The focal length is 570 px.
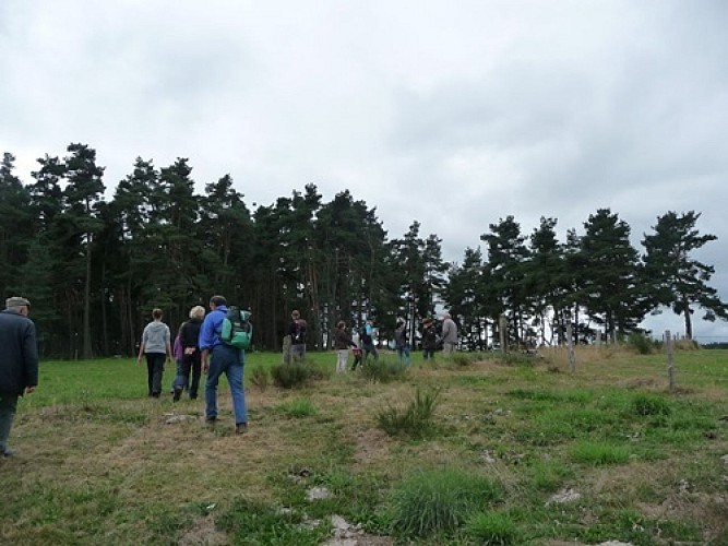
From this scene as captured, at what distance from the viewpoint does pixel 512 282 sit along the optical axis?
194 ft

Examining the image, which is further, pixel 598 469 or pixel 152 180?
pixel 152 180

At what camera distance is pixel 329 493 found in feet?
17.2

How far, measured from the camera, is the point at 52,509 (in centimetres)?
491

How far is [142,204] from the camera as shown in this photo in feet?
152

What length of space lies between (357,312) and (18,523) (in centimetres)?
5582

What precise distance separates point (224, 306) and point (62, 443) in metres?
2.63

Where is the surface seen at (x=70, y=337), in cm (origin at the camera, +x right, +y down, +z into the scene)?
(-2447, 541, 4759)

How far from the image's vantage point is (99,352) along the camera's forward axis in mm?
52562

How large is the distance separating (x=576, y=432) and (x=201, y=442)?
461 centimetres

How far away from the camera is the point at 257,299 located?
183 ft

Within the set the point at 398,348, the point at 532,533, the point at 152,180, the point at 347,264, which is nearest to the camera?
the point at 532,533

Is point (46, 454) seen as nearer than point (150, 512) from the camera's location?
No

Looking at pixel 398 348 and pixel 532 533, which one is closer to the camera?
pixel 532 533

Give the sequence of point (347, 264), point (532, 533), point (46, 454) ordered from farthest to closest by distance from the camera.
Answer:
point (347, 264)
point (46, 454)
point (532, 533)

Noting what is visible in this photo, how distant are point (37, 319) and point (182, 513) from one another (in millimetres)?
40506

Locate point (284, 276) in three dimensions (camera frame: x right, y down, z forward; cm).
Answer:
(-793, 38, 5681)

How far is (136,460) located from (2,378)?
1640mm

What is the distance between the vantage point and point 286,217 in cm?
5178

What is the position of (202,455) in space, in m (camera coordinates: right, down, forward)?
(-1.80, 2.04, 6.38)

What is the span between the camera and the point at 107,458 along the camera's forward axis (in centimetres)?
635

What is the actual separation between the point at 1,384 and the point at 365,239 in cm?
5284

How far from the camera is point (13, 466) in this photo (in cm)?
605
